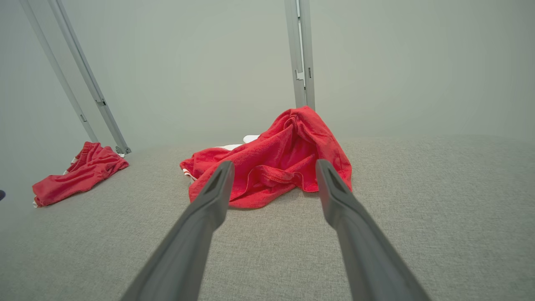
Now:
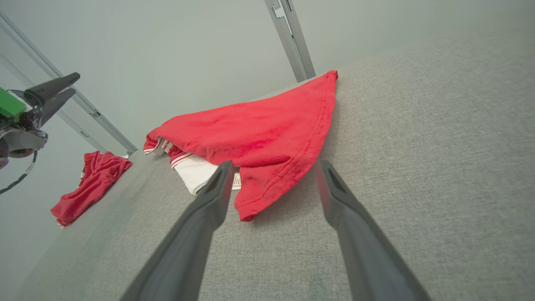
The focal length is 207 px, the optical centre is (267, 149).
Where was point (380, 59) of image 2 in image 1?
[374, 144]
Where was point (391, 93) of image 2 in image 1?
[378, 178]
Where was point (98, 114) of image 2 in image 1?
[103, 104]
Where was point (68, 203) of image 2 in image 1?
[54, 185]
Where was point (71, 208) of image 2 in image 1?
[55, 191]
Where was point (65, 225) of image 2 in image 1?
[40, 206]
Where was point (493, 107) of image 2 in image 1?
[451, 215]
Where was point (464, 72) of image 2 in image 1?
[436, 179]
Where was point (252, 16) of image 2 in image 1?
[277, 71]
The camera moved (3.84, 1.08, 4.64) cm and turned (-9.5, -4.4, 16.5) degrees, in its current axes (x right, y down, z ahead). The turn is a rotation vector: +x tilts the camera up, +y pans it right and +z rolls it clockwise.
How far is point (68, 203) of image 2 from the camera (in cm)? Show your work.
Same point in image 1: (54, 185)
Lens distortion: too large to triangulate
Estimated depth ≈ 44.4 cm
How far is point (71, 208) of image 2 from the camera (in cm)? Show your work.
Same point in image 1: (55, 191)
Lens distortion: too large to triangulate
Estimated depth ≈ 44.6 cm
